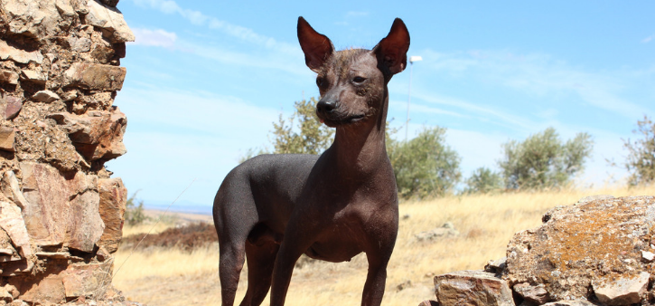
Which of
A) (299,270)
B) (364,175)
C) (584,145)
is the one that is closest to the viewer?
(364,175)

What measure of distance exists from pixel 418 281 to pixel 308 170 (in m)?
5.08

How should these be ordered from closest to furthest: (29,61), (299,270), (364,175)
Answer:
(364,175)
(29,61)
(299,270)

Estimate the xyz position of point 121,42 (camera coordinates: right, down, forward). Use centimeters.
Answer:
(-192, -103, 521)

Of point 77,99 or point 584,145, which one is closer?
point 77,99

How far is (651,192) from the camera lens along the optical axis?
1163 centimetres

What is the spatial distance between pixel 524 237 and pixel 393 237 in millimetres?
991

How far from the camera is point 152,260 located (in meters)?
13.5

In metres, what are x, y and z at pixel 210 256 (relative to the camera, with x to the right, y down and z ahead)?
(-2.77, 2.45, 13.26)

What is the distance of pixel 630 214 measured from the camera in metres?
3.80

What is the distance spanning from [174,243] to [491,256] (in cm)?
917

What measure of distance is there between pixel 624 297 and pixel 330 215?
6.05ft

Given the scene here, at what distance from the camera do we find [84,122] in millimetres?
4741

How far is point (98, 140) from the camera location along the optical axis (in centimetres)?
495

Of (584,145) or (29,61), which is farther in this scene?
(584,145)

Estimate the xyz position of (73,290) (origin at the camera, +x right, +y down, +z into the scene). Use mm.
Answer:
(-2121, 1144, 4666)

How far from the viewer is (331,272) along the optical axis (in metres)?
10.6

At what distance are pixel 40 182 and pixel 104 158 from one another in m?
0.80

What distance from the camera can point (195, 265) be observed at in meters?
12.1

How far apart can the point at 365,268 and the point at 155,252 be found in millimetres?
6389

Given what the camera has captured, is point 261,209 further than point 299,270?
No

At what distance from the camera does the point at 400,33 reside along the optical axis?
11.8ft

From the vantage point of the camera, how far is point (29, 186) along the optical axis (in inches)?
171
